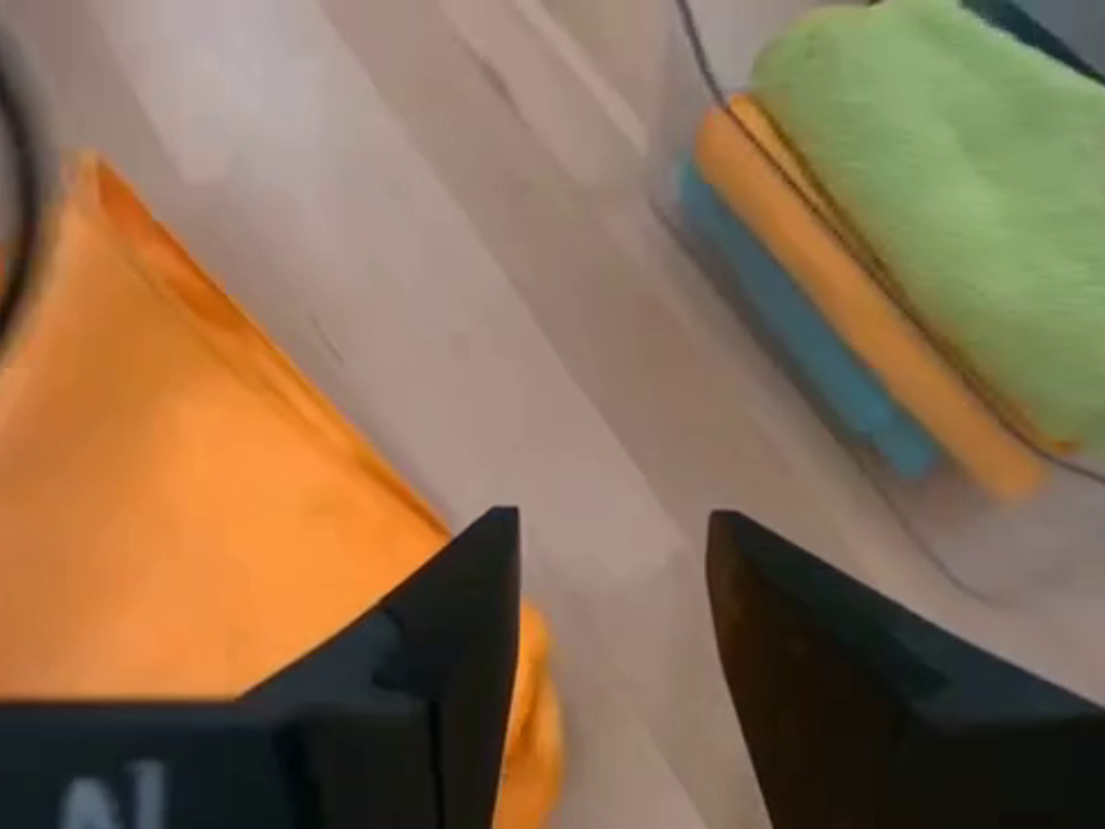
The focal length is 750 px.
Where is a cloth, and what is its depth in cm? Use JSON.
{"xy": [928, 388], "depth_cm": 23.0}
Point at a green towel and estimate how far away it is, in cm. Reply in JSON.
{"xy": [1087, 249], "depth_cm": 21.2}
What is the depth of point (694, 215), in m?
0.300
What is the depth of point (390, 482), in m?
0.263
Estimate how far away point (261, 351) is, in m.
0.283
